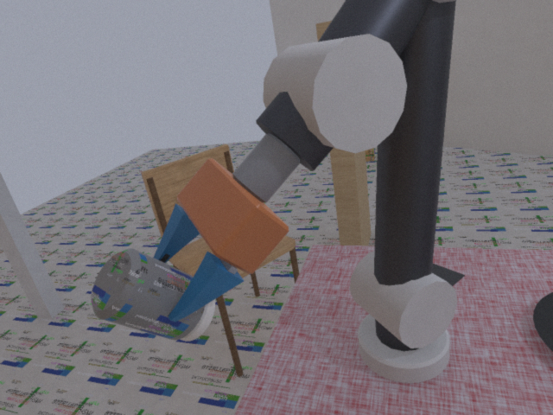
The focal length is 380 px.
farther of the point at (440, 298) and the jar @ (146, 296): point at (440, 298)
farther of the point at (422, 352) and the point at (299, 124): point at (422, 352)
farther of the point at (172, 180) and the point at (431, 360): point at (172, 180)
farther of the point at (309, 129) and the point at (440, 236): point at (440, 236)
